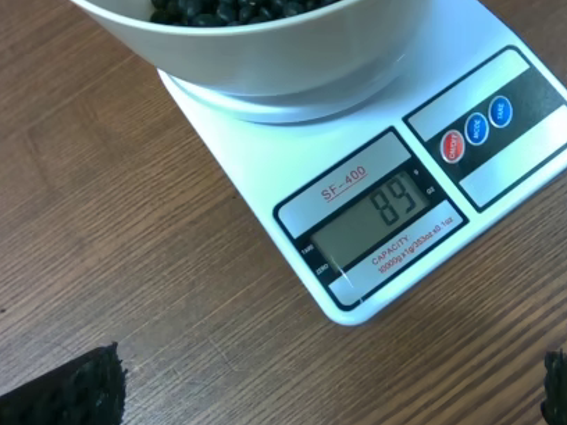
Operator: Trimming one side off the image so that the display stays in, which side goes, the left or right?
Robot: left
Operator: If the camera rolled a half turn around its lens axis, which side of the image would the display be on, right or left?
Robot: left
